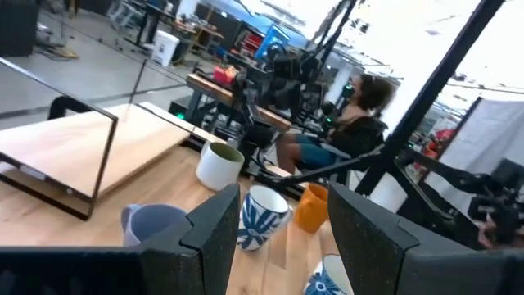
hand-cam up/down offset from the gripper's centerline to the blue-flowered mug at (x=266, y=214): 20.3 centimeters down.
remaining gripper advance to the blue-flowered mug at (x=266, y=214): 29.1 centimeters.
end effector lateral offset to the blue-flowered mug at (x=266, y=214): 0.7 centimeters to the left.
